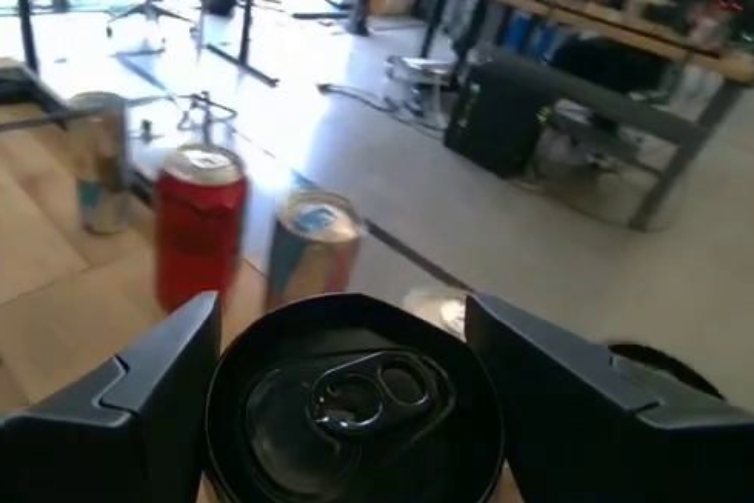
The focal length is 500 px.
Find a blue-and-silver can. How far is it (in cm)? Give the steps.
Pixel: (316, 251)
Edge pixels: (271, 247), (355, 261)
Size in pixels = sqrt((355 - 271)^2 + (261 - 247)^2) = 85 px
Actual size: about 4.8 cm
Distance = focal length * actual size / size in pixels = 500 * 4.8 / 85 = 28.2 cm
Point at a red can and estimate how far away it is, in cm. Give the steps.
Pixel: (199, 228)
Edge pixels: (156, 228), (242, 228)
Size in pixels = 242 - 156 = 86 px
Actual size: about 5.9 cm
Distance = focal length * actual size / size in pixels = 500 * 5.9 / 86 = 34.3 cm
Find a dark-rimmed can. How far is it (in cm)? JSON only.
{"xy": [345, 411], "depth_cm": 9.1}
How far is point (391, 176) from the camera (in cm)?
258.8
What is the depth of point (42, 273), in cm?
45.7
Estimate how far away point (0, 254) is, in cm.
46.7
